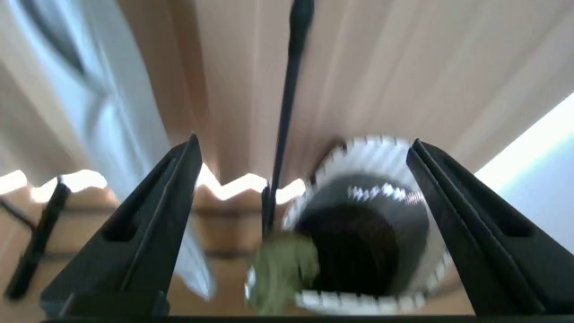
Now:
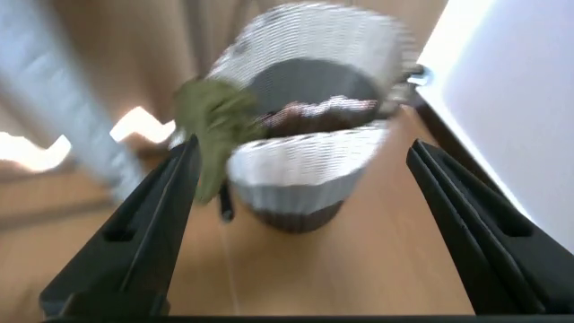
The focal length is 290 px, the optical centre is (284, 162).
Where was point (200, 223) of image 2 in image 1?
[242, 290]
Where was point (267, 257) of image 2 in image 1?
out of view
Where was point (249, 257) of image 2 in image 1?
out of view
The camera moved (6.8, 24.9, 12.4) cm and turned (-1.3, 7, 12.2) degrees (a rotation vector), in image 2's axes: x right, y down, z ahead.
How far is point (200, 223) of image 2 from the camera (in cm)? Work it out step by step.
In image 1: (242, 290)
Lens distortion: small
Corrected for the turn = (242, 290) rotated by (1.3, -7, -12.2) degrees = (234, 294)
Parallax in y = 294 - 223 = 71 px
Pixels from centre = 294 - 162 = 132 px
Depth = (focal length * move down - pixels from centre * move ahead) / parallax = (290 * 24.9 - 132 * 12.4) / 71 = (7221 - 1636.8) / 71 = 5584.2 / 71 = 78.7 cm
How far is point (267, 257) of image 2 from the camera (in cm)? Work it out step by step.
In image 1: out of view, so can't triangulate
Depth by eye ≈ 75.6 cm
